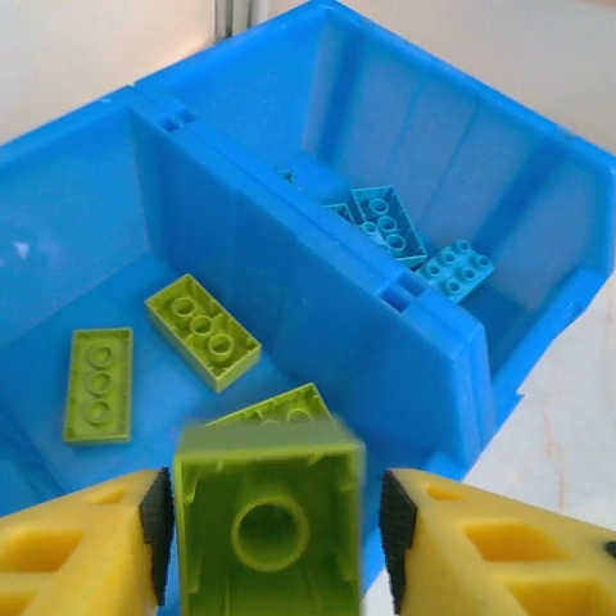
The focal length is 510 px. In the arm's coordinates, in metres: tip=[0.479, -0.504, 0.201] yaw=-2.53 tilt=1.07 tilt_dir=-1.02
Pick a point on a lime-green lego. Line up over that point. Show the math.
Lime-green lego: pixel (267, 526)
Where the gripper would land: (275, 495)
Gap right in the image: about -0.002 m
Gap up in the image: about -0.005 m
Image right, in the arm's axes = (cos(yaw), sin(yaw)) = (cos(-2.53), sin(-2.53)) = (-0.819, -0.574)
Image up, in the arm's axes = (-sin(yaw), cos(yaw)) = (0.574, -0.819)
Move = gap right * image right + gap up * image up = -0.002 * (-0.819, -0.574) + (-0.005) * (0.574, -0.819) = (-0.001, 0.005) m
New position = tip + move = (0.479, -0.504) + (-0.001, 0.005) = (0.478, -0.499) m
Distance to move = sqrt((-0.001)^2 + 0.005^2) = 0.005 m
Lined up already (within 0.02 m)? 0.005 < 0.02, so yes
